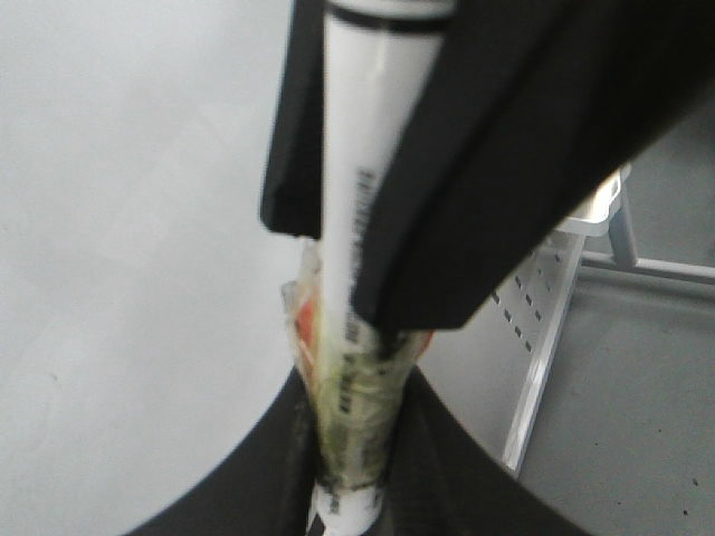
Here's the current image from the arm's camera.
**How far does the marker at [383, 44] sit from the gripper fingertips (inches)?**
3.2 in

